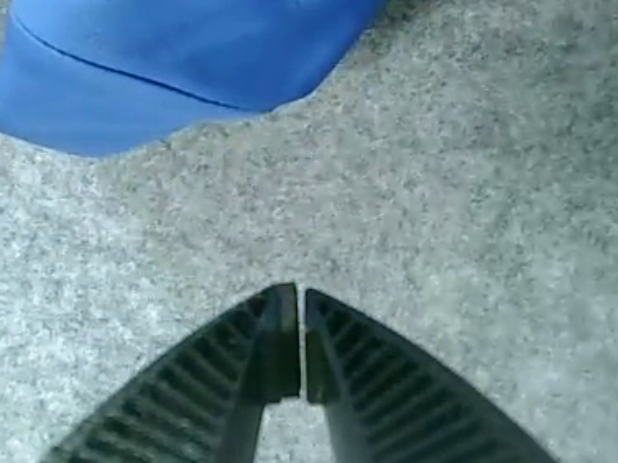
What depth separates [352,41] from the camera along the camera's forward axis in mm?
158

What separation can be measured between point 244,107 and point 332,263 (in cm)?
7.4

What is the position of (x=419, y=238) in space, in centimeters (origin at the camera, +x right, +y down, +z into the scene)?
(3.2, 0.2, 21.6)

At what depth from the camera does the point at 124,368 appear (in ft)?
0.829

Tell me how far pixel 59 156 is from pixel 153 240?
0.042 meters

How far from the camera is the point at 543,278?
0.683 ft

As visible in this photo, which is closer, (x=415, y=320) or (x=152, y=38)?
(x=152, y=38)

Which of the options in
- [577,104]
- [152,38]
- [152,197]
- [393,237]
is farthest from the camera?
[152,197]

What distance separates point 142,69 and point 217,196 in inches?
3.33

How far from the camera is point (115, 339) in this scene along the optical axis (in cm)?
25.2

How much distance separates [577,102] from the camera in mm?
197

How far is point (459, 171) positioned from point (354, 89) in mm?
39

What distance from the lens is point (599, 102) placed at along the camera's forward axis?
19.6 centimetres

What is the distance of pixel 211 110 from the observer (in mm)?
165

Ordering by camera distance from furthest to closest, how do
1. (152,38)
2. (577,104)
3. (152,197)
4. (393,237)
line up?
(152,197)
(393,237)
(577,104)
(152,38)

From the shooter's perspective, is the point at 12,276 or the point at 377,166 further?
the point at 12,276

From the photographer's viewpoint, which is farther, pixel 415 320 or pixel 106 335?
pixel 106 335

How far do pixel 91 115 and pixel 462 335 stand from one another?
12.1 centimetres

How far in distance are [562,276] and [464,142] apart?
0.047 meters

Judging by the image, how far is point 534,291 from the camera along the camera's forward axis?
0.209m

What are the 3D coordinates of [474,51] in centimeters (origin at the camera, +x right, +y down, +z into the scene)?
(4.6, -5.0, 20.2)

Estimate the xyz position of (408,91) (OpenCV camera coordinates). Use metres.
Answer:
(0.028, -0.040, 0.209)

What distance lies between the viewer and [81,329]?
10.03 inches
